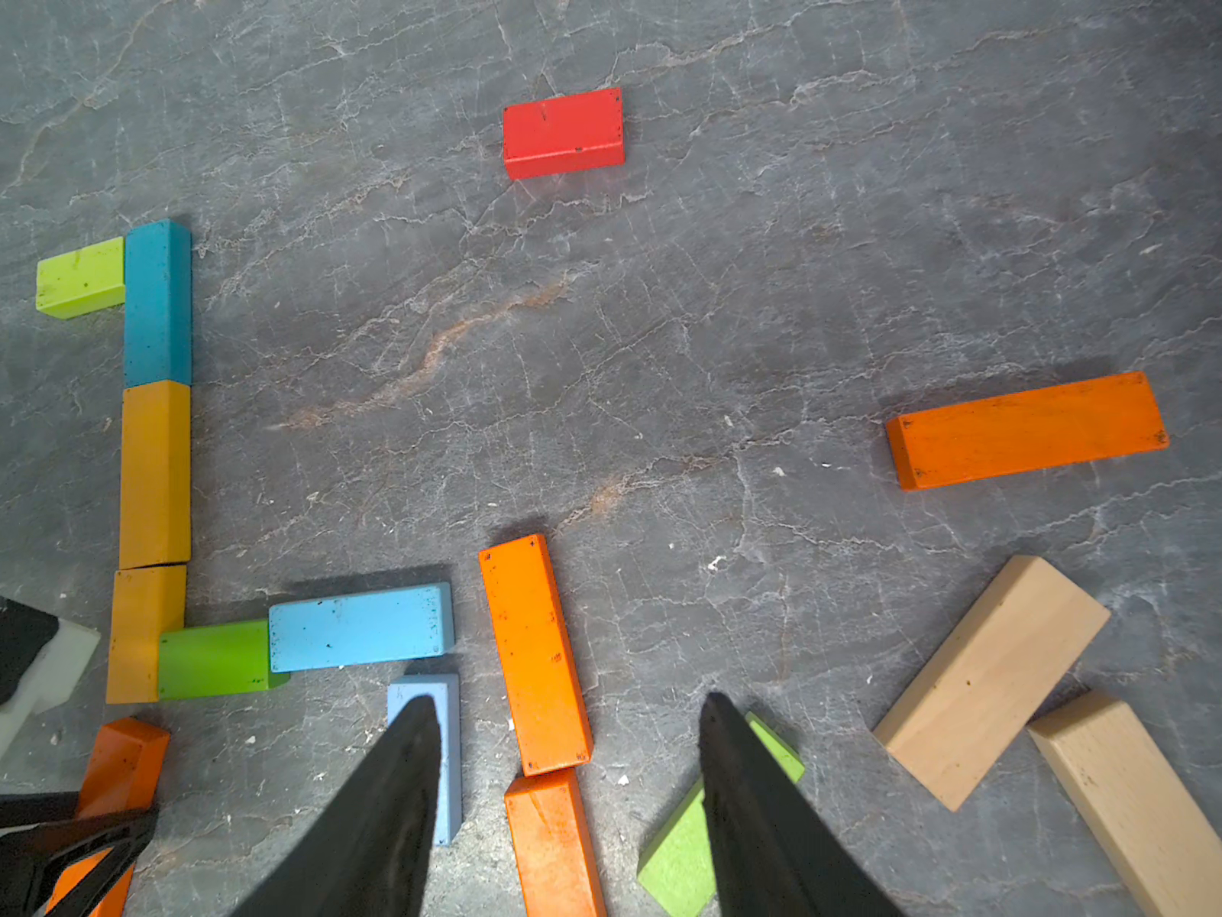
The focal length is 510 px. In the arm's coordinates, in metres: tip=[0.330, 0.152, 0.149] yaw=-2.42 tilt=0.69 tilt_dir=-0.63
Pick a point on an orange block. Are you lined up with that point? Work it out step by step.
Orange block: at (1084, 422)
Going straight down, the gripper lands at: (629, 634)
Offset right in the image ≈ 0.178 m
Offset up in the image ≈ 0.080 m
Image right, in the arm's axes = (cos(yaw), sin(yaw)) = (cos(-2.42), sin(-2.42)) = (-0.751, -0.661)
Image up, in the arm's axes = (-sin(yaw), cos(yaw)) = (0.661, -0.751)
Move = offset right × image right + offset up × image up = 0.178 × (-0.751, -0.661) + 0.080 × (0.661, -0.751) = (-0.081, -0.178) m
Goal = tip + move = (0.330, 0.152) + (-0.081, -0.178) = (0.249, -0.026) m
Length of the move = √((-0.081)² + (-0.178)²) = 0.196 m
Lined up (within 0.02 m)? 0.196 ≥ 0.02, so no
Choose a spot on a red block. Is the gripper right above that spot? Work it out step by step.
Red block: at (560, 135)
Going straight down, the gripper lands at: (629, 634)
Offset right in the image ≈ -0.029 m
Offset up in the image ≈ 0.223 m
Image right, in the arm's axes = (cos(yaw), sin(yaw)) = (cos(-2.42), sin(-2.42)) = (-0.751, -0.661)
Image up, in the arm's axes = (-sin(yaw), cos(yaw)) = (0.661, -0.751)
Move = offset right × image right + offset up × image up = -0.029 × (-0.751, -0.661) + 0.223 × (0.661, -0.751) = (0.169, -0.148) m
Goal = tip + move = (0.330, 0.152) + (0.169, -0.148) = (0.499, 0.004) m
Length of the move = √(0.169² + (-0.148)²) = 0.225 m
Lined up (within 0.02 m)? 0.225 ≥ 0.02, so no
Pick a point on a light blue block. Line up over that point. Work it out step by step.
Light blue block: at (392, 625)
Going straight down, the gripper lands at: (629, 634)
Offset right in the image ≈ -0.107 m
Offset up in the image ≈ 0.002 m
Image right, in the arm's axes = (cos(yaw), sin(yaw)) = (cos(-2.42), sin(-2.42)) = (-0.751, -0.661)
Image up, in the arm's axes = (-sin(yaw), cos(yaw)) = (0.661, -0.751)
Move = offset right × image right + offset up × image up = -0.107 × (-0.751, -0.661) + 0.002 × (0.661, -0.751) = (0.082, 0.069) m
Goal = tip + move = (0.330, 0.152) + (0.082, 0.069) = (0.412, 0.221) m
Length of the move = √(0.082² + 0.069²) = 0.107 m
Lined up already (within 0.02 m)? 0.107 ≥ 0.02, so no
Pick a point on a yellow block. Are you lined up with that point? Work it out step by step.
Yellow block: at (158, 406)
Going straight down, the gripper lands at: (629, 634)
Offset right in the image ≈ -0.249 m
Offset up in the image ≈ 0.103 m
Image right, in the arm's axes = (cos(yaw), sin(yaw)) = (cos(-2.42), sin(-2.42)) = (-0.751, -0.661)
Image up, in the arm's axes = (-sin(yaw), cos(yaw)) = (0.661, -0.751)
Move = offset right × image right + offset up × image up = -0.249 × (-0.751, -0.661) + 0.103 × (0.661, -0.751) = (0.255, 0.087) m
Goal = tip + move = (0.330, 0.152) + (0.255, 0.087) = (0.585, 0.239) m
Length of the move = √(0.255² + 0.087²) = 0.269 m
Lined up (within 0.02 m)? 0.269 ≥ 0.02, so no
